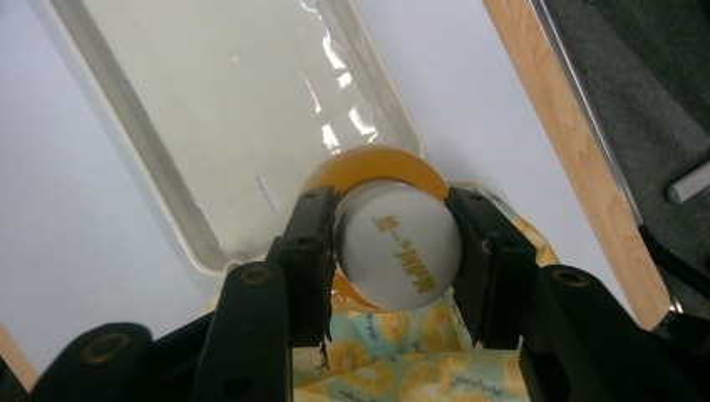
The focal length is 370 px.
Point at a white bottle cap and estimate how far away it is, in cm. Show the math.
Pixel: (397, 238)
Endpoints: (397, 183), (397, 309)
Span in the image = 309 - 183 = 126 px
Physical span ≈ 3.0 cm
Distance = focal length * physical span / span in the image = 370 * 3.0 / 126 = 8.8 cm
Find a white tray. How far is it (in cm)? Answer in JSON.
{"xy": [245, 86], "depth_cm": 30.9}
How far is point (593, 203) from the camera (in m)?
0.423
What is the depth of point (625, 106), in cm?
117.1
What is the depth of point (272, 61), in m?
0.314
